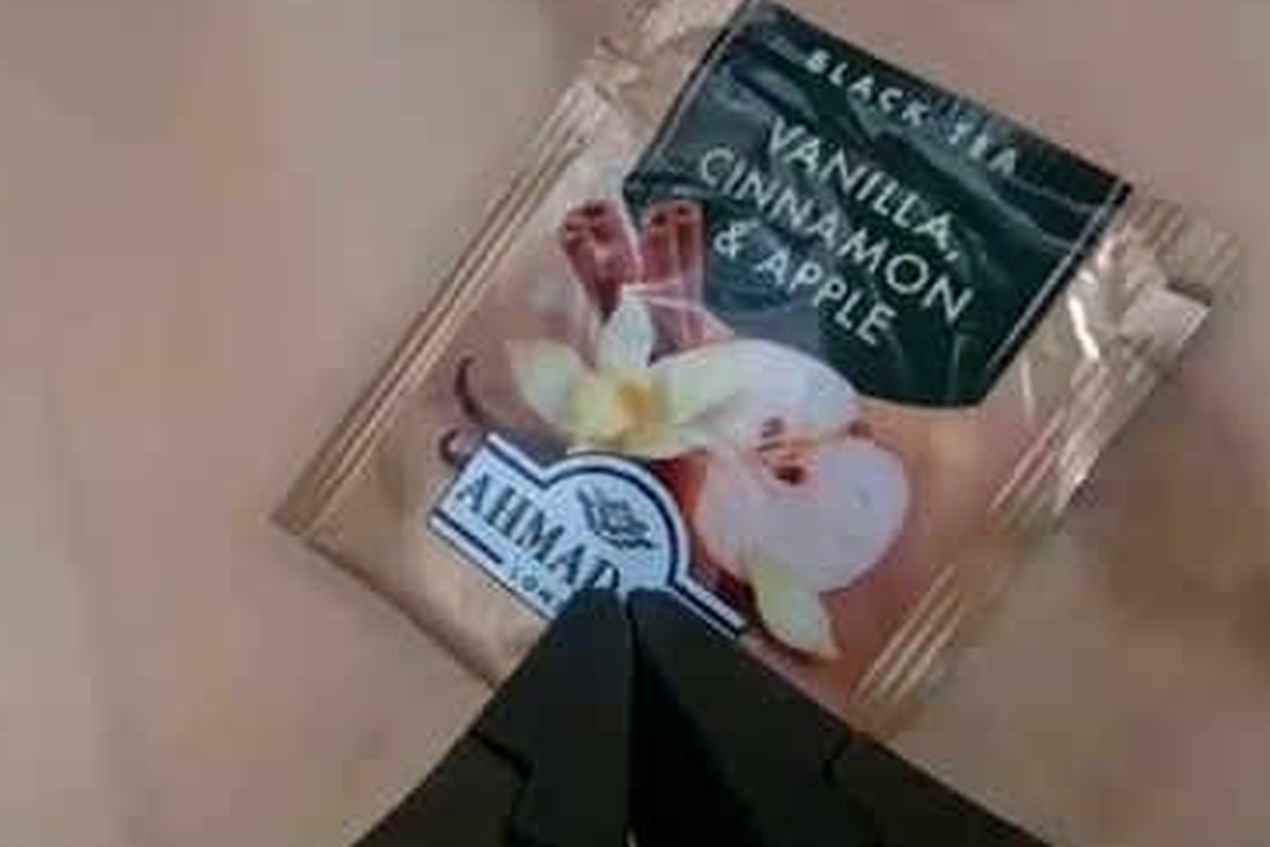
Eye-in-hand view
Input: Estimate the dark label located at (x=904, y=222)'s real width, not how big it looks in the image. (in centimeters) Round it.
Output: 4 cm.
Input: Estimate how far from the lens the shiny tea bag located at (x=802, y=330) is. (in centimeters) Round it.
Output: 10 cm.
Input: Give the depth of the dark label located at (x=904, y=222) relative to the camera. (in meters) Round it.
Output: 0.10 m.
